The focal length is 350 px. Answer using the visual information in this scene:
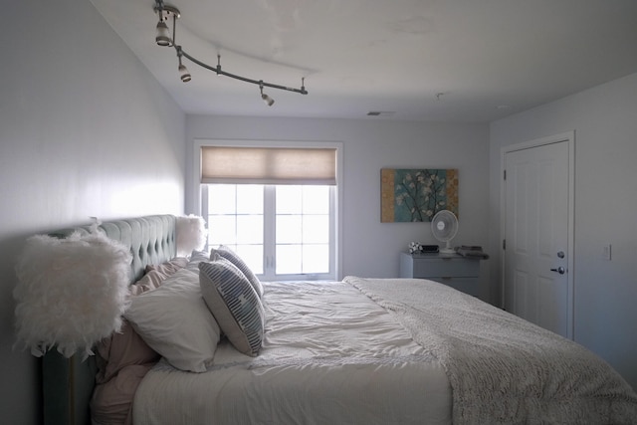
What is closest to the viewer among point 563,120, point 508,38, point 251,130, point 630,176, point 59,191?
point 59,191

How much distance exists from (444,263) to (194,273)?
2694mm

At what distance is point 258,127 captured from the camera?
3.86 metres

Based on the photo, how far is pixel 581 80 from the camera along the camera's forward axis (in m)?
2.71

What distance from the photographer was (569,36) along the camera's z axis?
2.01 m

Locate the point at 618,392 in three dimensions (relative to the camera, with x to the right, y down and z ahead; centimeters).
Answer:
(122, 73, 144)

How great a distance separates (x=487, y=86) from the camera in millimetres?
2850

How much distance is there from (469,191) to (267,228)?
7.85 feet

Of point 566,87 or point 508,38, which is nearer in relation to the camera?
point 508,38

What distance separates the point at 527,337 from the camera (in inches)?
65.5

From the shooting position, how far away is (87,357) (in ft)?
3.86

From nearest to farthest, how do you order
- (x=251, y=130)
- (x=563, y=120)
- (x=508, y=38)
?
(x=508, y=38)
(x=563, y=120)
(x=251, y=130)

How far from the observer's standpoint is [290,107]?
11.5 ft

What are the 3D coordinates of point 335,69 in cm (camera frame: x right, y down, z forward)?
(12, -101, 249)

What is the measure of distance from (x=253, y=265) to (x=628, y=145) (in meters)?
3.48

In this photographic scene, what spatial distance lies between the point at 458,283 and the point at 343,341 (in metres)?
2.49

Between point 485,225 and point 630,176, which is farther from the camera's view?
point 485,225

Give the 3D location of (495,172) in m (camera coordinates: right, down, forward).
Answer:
(2.04, -0.46, 4.07)

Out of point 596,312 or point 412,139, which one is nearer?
point 596,312

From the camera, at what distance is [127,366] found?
138 centimetres

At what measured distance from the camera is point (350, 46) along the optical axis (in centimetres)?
213

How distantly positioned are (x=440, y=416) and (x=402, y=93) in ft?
8.14

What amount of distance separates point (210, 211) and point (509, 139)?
3.36 metres
